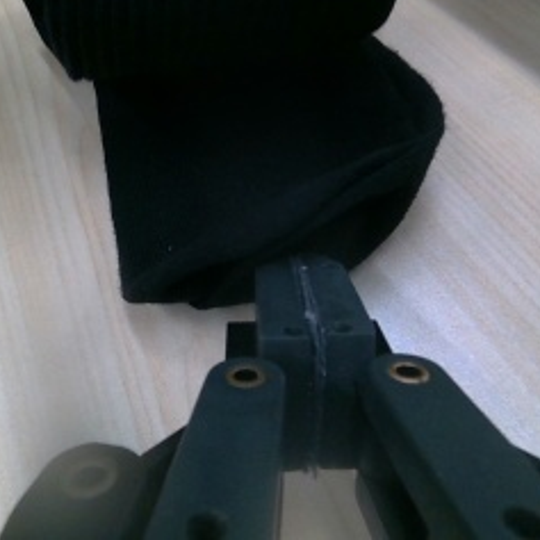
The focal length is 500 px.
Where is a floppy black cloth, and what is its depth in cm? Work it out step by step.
Position in the image: (265, 126)
Edges: (106, 157), (398, 59)
Span in the image = sqrt((398 - 106)^2 + (157 - 59)^2) = 308 px
Real span ≈ 7.9 cm
Depth = focal length * real span / span in the image = 500 * 7.9 / 308 = 12.8 cm
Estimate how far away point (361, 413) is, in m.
0.070
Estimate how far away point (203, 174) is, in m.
0.113
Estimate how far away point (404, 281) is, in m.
0.116
